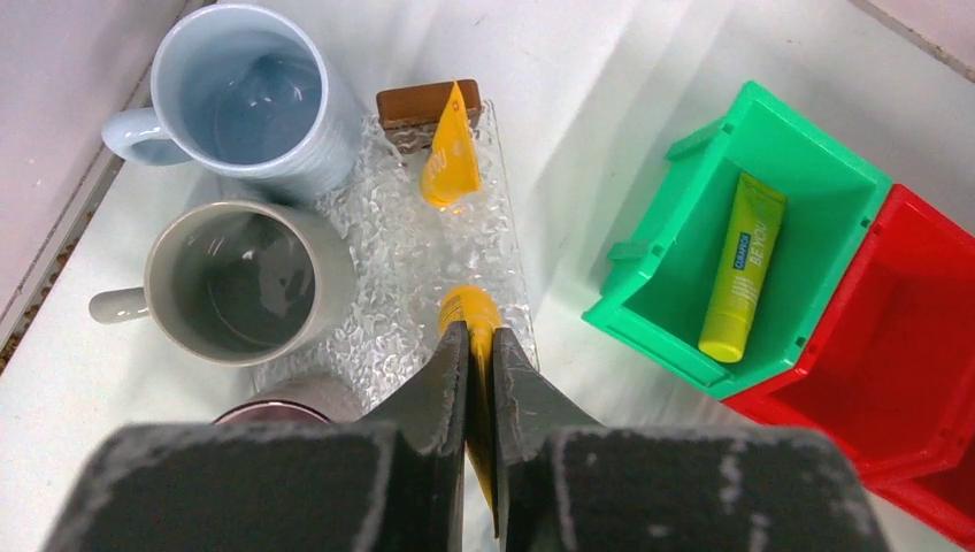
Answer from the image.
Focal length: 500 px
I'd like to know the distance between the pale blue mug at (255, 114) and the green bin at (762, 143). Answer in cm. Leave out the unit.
35.2

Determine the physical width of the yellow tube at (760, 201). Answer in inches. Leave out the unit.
1.2

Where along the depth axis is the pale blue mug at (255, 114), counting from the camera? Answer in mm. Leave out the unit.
338

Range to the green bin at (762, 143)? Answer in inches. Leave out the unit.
13.5

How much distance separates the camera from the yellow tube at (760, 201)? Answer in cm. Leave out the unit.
37.8

